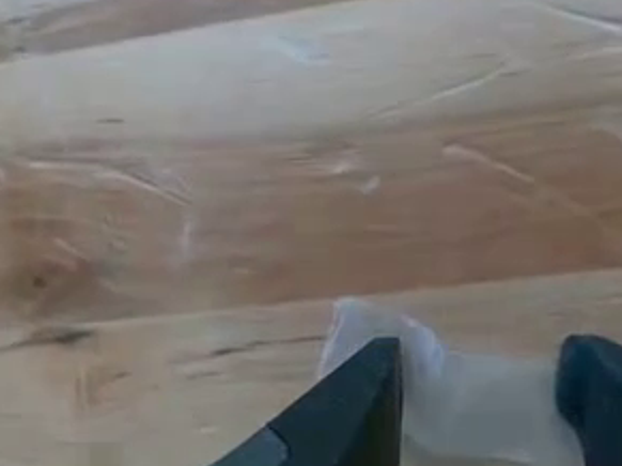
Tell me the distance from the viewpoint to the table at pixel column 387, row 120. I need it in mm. 96 millimeters
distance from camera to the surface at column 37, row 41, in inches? 4.3 inches
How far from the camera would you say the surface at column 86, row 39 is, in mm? 107 millimeters
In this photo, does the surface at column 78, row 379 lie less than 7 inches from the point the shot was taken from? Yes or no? yes
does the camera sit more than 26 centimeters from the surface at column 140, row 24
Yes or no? no
